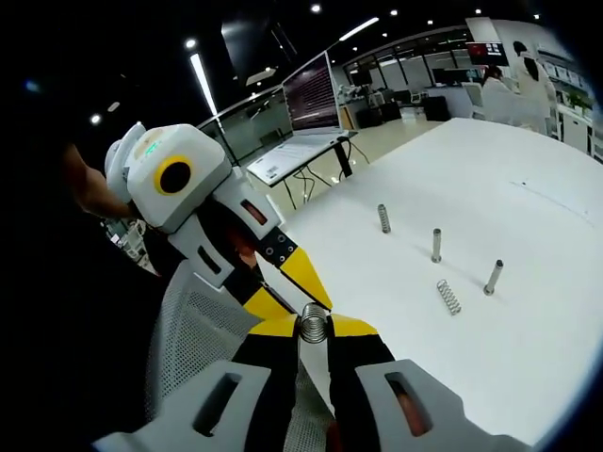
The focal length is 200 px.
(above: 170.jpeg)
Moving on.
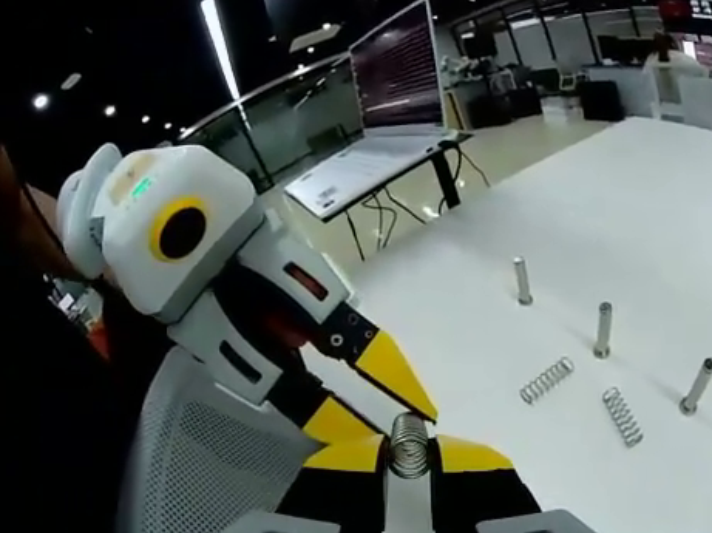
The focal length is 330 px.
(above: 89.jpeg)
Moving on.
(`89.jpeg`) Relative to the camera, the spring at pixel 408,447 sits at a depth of 11 centimetres.
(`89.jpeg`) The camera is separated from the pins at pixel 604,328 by 21 centimetres.
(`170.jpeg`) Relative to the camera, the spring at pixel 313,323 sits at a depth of 11 centimetres.
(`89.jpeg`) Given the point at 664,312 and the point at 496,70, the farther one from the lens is the point at 496,70.
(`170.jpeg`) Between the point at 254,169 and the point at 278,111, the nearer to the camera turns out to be the point at 254,169.
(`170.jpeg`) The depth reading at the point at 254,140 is 542 centimetres.
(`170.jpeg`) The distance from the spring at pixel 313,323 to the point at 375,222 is 32 centimetres.
